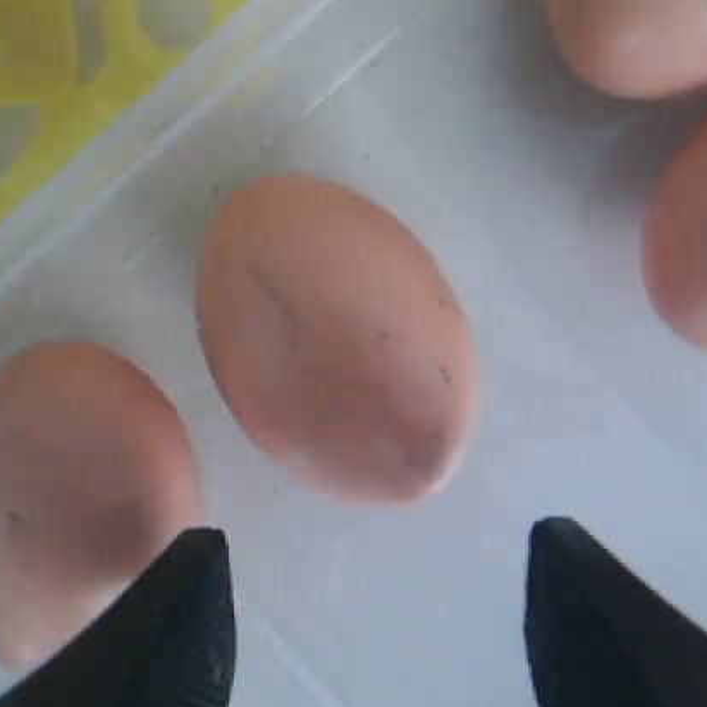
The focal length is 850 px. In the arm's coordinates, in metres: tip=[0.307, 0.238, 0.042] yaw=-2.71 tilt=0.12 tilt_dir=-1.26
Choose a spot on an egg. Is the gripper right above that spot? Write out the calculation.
Egg: pixel (332, 358)
Where the gripper would land: (367, 451)
Offset right in the picture: about -0.006 m
Offset up in the picture: about 0.029 m
Picture right, in the arm's axes = (cos(yaw), sin(yaw)) = (cos(-2.71), sin(-2.71)) = (-0.908, -0.418)
Picture up, in the arm's axes = (-sin(yaw), cos(yaw)) = (0.418, -0.908)
Move = offset right * picture right + offset up * picture up = -0.006 * (-0.908, -0.418) + 0.029 * (0.418, -0.908) = (0.018, -0.024) m
Target = tip + move = (0.307, 0.238) + (0.018, -0.024) = (0.325, 0.214) m
Distance to move = sqrt(0.018^2 + (-0.024)^2) = 0.030 m
Lined up (within 0.02 m)? 0.030 >= 0.02, so no
